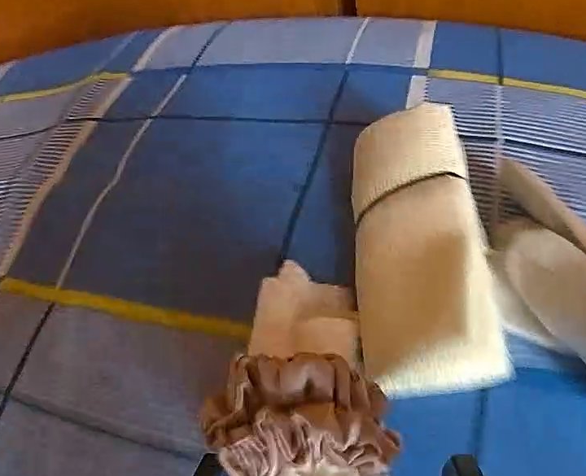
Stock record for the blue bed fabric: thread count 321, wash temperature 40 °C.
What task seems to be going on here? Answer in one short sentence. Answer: The gripper seems to be handling or sorting small soft items on a bed.
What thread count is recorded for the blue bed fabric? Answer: A thread count of 321
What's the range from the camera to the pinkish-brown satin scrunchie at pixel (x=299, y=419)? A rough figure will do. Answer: About 11 cm
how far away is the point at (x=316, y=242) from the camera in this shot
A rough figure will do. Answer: About 19 cm
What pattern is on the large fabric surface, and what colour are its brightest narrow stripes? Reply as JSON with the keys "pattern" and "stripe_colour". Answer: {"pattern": "plaid", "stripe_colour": "yellow"}
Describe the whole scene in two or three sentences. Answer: A blue plaid sheet covers most of the view, with an orange-brown surface along the top edge. Cream folded or rolled cloth items lie in the middle and on the right, next to a smaller pale piece. A gathered pinkish-brown scrunchie is at the bottom, between the dark tips of what looks like a gripper.
